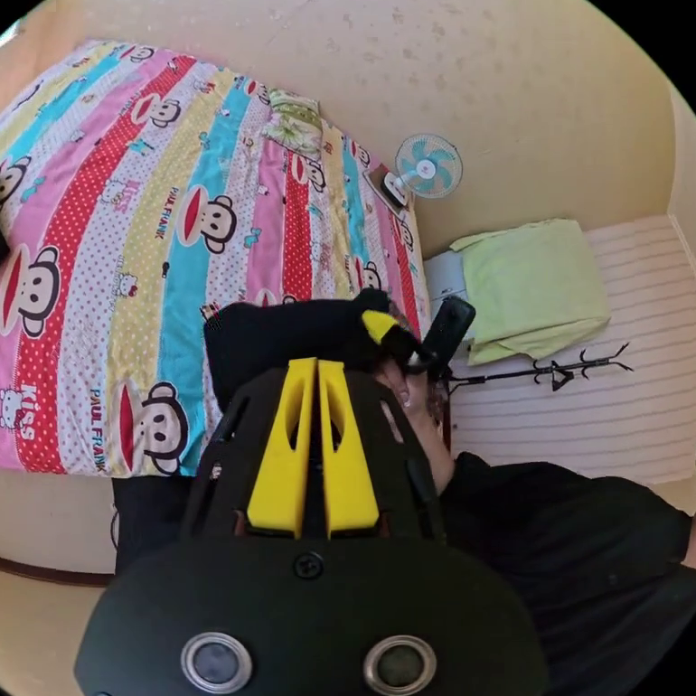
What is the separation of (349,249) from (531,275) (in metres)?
1.424

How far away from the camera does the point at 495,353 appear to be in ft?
5.577

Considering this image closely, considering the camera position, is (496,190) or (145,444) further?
(496,190)

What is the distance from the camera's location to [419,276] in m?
1.196

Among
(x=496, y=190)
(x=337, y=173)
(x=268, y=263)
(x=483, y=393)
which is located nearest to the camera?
(x=268, y=263)

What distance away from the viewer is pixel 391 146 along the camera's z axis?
1.154 metres

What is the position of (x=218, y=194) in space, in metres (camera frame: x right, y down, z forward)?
(-0.332, -0.416, 0.551)

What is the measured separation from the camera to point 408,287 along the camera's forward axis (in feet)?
3.605

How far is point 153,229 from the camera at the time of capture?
16.64 inches

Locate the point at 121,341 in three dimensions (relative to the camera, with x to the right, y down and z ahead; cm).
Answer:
(-41.7, -2.1, 35.2)

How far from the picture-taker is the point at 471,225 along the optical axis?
1701mm

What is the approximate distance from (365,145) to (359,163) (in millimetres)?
196

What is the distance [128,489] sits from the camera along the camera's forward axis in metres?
0.328

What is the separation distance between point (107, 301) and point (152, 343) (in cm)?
12.8

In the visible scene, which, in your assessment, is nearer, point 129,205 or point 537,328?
point 129,205

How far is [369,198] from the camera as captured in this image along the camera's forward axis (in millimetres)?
1070

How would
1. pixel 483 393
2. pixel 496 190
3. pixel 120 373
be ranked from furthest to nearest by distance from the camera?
pixel 483 393, pixel 496 190, pixel 120 373

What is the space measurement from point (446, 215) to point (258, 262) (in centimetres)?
158.0

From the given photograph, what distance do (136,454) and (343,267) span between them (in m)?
0.774

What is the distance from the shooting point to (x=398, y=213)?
1.220m

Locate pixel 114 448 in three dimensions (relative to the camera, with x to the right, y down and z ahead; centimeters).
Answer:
(-41.1, 17.2, 30.1)

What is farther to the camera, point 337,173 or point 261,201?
point 337,173

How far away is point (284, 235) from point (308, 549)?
0.761 meters
